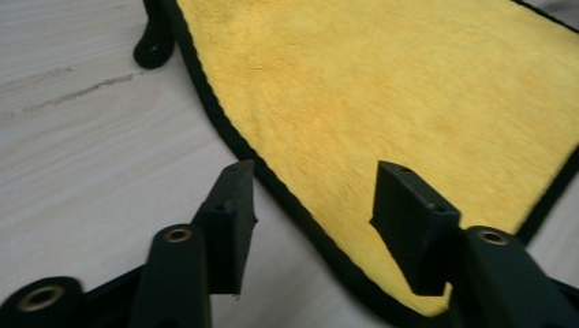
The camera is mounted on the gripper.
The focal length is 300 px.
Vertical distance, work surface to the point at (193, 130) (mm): 0
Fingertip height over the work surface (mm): 46
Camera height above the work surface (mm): 142
